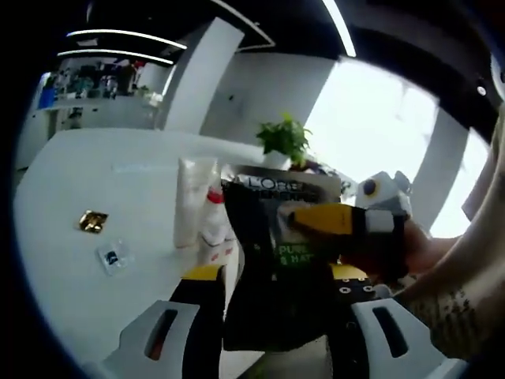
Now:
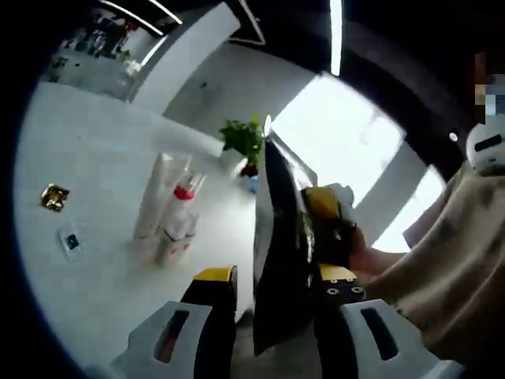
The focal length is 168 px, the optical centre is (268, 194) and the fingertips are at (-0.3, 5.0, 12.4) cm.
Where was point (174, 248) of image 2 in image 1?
[215, 254]
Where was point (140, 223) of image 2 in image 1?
[176, 234]
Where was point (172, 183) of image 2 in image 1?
[201, 188]
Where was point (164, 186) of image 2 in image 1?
[192, 193]
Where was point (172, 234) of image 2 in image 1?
[209, 240]
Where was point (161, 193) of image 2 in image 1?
[190, 200]
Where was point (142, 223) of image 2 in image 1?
[177, 234]
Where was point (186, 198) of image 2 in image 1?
[220, 201]
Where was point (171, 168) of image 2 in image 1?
[195, 173]
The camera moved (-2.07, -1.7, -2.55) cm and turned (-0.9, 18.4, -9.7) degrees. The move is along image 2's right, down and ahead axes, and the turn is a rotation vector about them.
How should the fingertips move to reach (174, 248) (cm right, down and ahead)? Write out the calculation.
In image 1: (215, 254)
Lens distortion: too large to triangulate
Depth by eye ≈ 21.8 cm
Right of the camera ≈ -14.4 cm
Down from the camera ≈ 8.3 cm
From the fingertips = (right, down, depth) - fingertips = (-14.4, 8.3, 21.8) - (-0.3, 5.0, 12.4) = (-14.1, 3.3, 9.4) cm
Would the fingertips close on that exact spot? no
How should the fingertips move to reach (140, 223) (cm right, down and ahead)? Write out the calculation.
In image 1: (176, 234)
Lens distortion: too large to triangulate
Depth by eye ≈ 19.6 cm
Right of the camera ≈ -19.4 cm
Down from the camera ≈ 4.5 cm
From the fingertips = (right, down, depth) - fingertips = (-19.4, 4.5, 19.6) - (-0.3, 5.0, 12.4) = (-19.1, -0.5, 7.2) cm
Would the fingertips close on that exact spot? no
